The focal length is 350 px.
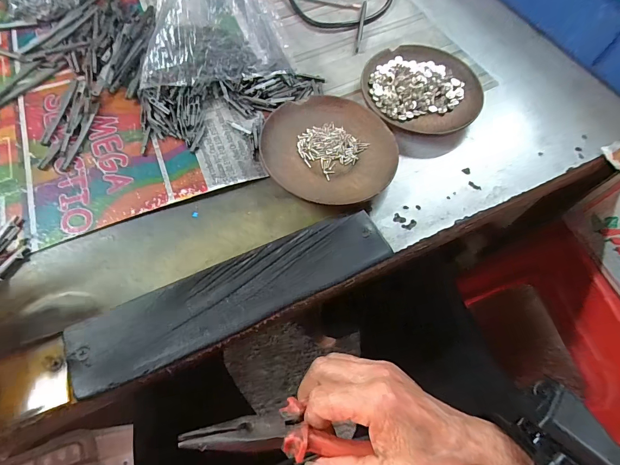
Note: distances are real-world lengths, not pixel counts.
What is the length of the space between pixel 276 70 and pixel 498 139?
0.23m

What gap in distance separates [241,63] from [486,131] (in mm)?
249

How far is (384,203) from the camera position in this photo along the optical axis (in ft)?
0.95

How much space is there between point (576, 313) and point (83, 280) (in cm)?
55.8

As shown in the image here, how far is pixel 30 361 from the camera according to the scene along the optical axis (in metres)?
0.23

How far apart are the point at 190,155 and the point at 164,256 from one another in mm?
95

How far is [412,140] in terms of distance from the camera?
32.0 cm

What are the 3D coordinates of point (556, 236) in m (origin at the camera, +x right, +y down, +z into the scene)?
(0.333, 0.006, 0.468)

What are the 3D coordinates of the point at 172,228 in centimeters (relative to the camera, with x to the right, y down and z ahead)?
(-10.7, -0.3, 27.0)

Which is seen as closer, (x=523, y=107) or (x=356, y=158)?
(x=356, y=158)

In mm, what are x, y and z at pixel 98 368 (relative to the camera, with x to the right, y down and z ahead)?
(-132, 85, 216)

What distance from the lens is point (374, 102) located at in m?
0.33

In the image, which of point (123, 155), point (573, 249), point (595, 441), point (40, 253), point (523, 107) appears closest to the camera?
point (595, 441)

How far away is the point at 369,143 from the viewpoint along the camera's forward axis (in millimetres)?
307

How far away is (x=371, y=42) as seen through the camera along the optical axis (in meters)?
0.38

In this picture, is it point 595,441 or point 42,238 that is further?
point 42,238

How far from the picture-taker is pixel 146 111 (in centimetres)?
31.8

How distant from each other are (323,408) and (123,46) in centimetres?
37.6

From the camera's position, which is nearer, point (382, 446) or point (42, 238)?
point (382, 446)

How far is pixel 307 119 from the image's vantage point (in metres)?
0.31

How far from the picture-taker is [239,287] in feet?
0.80

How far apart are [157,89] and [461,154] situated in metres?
0.29

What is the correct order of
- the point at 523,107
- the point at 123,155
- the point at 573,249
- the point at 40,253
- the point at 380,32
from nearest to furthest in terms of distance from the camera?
the point at 40,253, the point at 123,155, the point at 523,107, the point at 380,32, the point at 573,249
